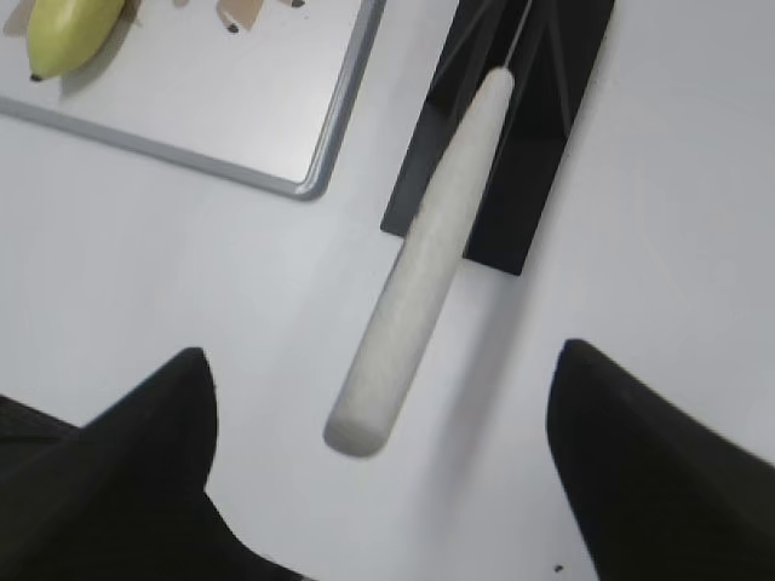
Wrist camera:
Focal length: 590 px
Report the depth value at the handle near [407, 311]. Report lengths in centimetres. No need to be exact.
17
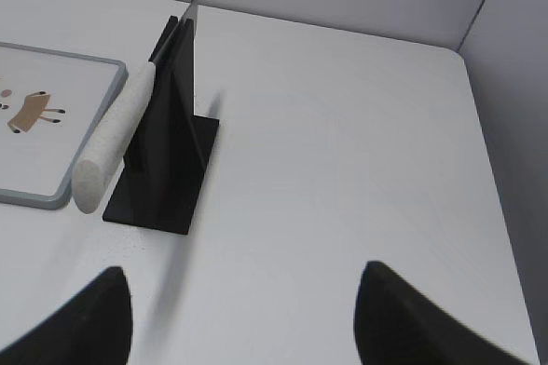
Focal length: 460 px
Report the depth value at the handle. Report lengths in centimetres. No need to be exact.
26
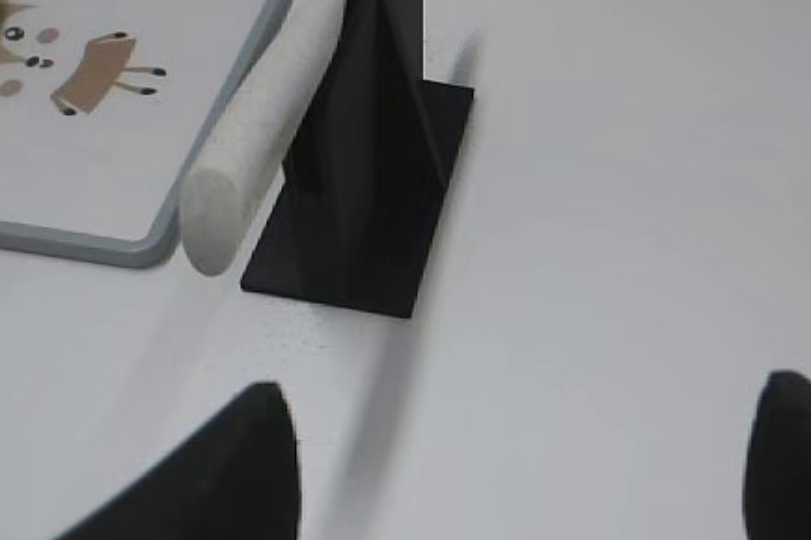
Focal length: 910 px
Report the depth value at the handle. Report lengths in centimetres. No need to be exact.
26
